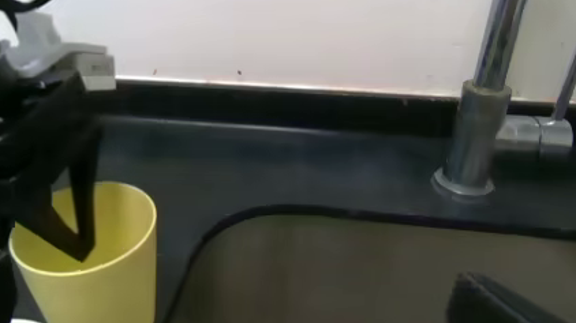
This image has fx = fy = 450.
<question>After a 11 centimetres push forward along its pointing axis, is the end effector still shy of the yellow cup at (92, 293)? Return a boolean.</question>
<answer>false</answer>
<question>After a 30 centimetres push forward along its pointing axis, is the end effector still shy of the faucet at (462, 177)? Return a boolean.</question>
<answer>false</answer>
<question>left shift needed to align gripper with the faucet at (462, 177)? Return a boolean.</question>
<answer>false</answer>
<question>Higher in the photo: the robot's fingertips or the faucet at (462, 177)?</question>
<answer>the faucet at (462, 177)</answer>
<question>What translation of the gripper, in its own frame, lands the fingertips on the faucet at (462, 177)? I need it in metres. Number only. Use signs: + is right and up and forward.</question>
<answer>[0.189, -0.140, 0.239]</answer>
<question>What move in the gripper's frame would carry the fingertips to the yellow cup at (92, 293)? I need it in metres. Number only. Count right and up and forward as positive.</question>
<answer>[-0.070, -0.100, 0.079]</answer>
